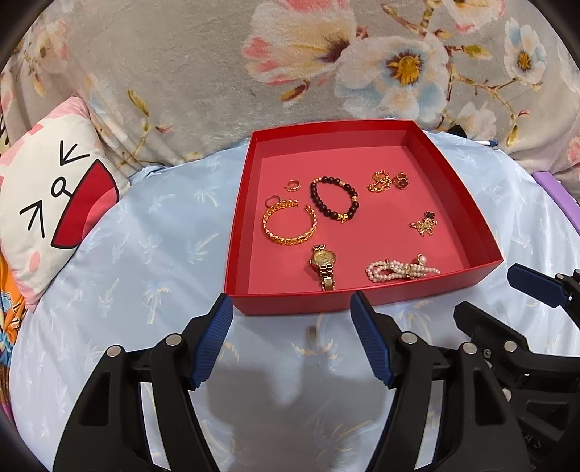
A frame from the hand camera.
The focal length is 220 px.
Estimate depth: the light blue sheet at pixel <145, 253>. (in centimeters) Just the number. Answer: 24.9
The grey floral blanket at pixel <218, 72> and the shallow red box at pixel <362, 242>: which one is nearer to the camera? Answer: shallow red box
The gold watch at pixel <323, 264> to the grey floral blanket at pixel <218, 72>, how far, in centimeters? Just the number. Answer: 33.6
